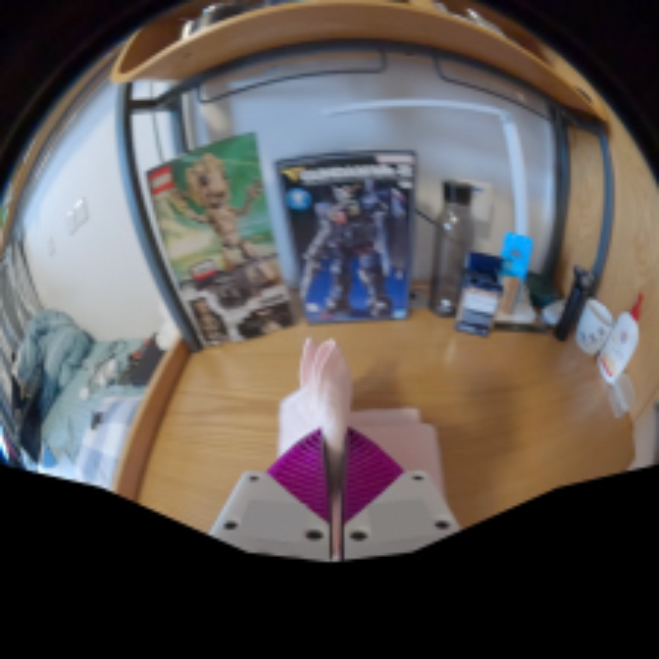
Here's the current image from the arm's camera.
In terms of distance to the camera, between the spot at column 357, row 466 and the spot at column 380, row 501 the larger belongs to the spot at column 357, row 466.
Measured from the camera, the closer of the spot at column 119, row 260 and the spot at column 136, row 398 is the spot at column 136, row 398.
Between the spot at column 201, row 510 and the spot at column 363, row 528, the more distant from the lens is the spot at column 201, row 510.
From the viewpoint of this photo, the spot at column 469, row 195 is 0.33 m away.
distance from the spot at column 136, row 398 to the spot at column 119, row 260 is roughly 0.46 m
